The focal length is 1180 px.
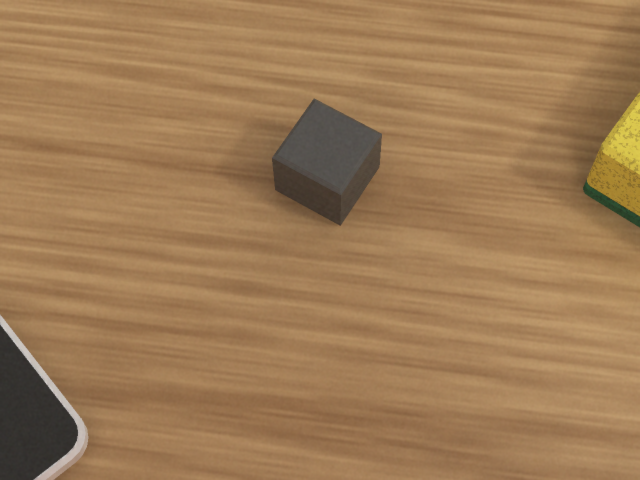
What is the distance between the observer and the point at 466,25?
0.452 meters

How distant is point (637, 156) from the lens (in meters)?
0.390

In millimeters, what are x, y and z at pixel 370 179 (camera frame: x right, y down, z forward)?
(18, -22, 423)

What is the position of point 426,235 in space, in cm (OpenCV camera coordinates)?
(3.8, -0.2, 41.7)

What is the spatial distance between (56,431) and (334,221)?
0.389ft

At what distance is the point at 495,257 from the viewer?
0.413 meters

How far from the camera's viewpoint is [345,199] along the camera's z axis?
1.324 ft

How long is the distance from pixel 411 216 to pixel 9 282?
5.62 inches

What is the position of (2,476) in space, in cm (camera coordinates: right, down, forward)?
(-10.1, 7.5, 37.5)

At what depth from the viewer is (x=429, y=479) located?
38.1 centimetres

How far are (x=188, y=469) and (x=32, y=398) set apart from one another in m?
0.056

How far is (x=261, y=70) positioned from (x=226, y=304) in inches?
3.73

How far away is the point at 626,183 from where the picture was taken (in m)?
0.399

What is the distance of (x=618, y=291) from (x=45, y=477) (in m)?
0.201

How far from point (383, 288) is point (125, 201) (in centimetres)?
9.8

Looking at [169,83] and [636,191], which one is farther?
[169,83]

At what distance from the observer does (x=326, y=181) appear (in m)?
0.395

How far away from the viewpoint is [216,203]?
0.423 metres

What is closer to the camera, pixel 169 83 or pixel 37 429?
pixel 37 429

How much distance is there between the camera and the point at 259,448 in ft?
1.267
